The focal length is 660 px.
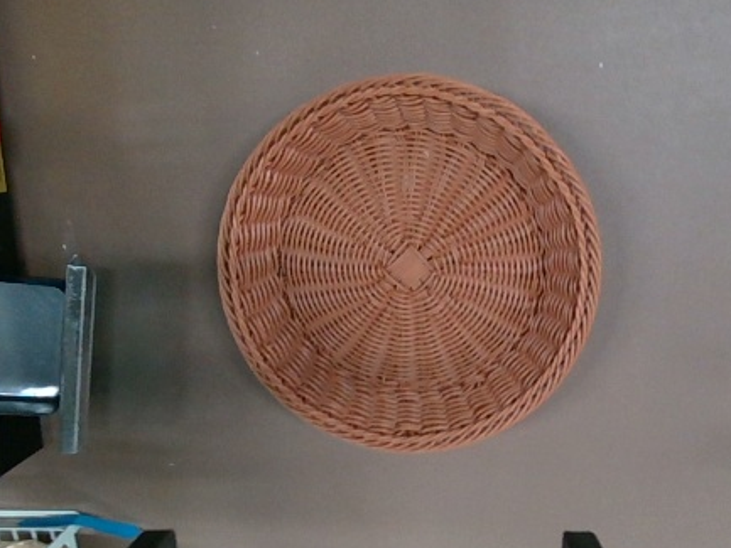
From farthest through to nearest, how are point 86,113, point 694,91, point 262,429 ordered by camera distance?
point 262,429 > point 86,113 > point 694,91

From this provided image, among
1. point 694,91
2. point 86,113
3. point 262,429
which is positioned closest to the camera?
point 694,91

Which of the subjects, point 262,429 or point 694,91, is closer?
point 694,91

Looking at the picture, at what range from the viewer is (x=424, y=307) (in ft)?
1.785

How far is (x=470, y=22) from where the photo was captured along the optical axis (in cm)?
51.1

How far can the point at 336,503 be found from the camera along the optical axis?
61.3 centimetres

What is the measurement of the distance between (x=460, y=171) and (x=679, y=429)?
11.82 inches

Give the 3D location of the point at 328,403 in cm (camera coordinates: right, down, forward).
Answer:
(-3.0, 10.9, 54.5)

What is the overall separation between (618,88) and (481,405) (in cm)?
27.2

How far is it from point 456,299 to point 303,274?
5.11 inches

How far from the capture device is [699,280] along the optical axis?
0.523m

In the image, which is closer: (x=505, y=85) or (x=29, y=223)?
(x=505, y=85)

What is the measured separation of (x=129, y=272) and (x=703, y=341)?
500 mm

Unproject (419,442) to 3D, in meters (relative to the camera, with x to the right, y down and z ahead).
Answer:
(0.045, 0.139, 0.527)

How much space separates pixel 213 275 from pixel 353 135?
0.175 m

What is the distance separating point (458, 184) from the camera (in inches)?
20.46

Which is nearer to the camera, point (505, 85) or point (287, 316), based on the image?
point (505, 85)

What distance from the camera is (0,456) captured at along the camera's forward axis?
557 millimetres

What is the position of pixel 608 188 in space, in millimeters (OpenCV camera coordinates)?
(196, -69, 519)

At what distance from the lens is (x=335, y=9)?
52.4 cm

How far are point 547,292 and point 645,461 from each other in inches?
7.59

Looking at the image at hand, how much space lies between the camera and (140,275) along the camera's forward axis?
59.2 centimetres

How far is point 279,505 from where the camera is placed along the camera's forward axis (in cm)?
62.2
